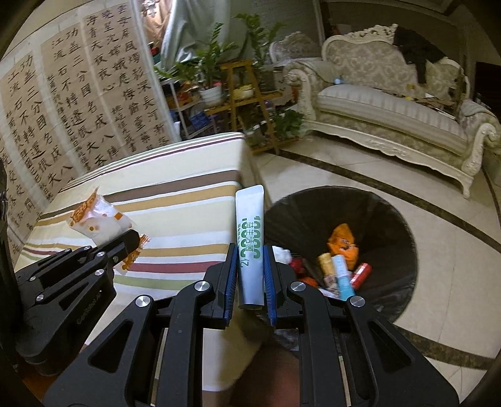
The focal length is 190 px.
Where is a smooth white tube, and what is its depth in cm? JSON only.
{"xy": [250, 225], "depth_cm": 12.9}
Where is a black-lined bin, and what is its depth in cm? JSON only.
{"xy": [391, 219], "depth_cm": 25.9}
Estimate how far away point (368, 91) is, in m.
1.098
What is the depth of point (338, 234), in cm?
35.4
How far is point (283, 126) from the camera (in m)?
1.365
